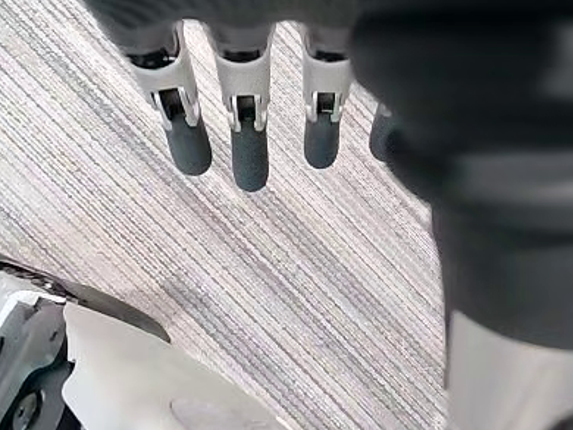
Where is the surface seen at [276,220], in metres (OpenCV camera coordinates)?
(-0.009, 0.007, 0.487)

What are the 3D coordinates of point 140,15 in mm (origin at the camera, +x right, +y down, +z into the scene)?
(-27, -37, 83)

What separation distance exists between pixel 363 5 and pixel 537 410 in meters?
0.066

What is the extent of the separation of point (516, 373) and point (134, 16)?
0.090m

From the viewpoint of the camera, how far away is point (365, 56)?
6.1cm

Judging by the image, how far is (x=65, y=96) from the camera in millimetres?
445

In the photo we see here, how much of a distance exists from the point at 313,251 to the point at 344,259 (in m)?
0.038

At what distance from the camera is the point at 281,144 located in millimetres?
516

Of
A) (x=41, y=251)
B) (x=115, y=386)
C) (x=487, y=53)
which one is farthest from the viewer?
(x=41, y=251)

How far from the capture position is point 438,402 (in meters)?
0.485

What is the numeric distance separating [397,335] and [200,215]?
25.8 centimetres

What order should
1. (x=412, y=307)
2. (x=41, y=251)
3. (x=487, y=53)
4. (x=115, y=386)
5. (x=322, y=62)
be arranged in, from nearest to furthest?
1. (x=487, y=53)
2. (x=115, y=386)
3. (x=322, y=62)
4. (x=41, y=251)
5. (x=412, y=307)

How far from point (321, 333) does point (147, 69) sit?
392 mm

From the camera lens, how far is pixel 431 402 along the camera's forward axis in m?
0.483

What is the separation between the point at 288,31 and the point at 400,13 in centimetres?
54.6

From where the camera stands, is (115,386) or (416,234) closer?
(115,386)

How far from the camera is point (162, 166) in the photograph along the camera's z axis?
1.514 ft

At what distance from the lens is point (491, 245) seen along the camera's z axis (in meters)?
0.063

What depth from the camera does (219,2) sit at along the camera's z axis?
0.260 feet

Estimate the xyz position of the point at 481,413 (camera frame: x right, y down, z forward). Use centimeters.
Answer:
(3.4, 3.5, 7.6)

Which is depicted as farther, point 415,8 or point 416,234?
point 416,234

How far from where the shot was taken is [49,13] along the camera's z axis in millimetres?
458

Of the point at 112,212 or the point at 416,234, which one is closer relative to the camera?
the point at 112,212
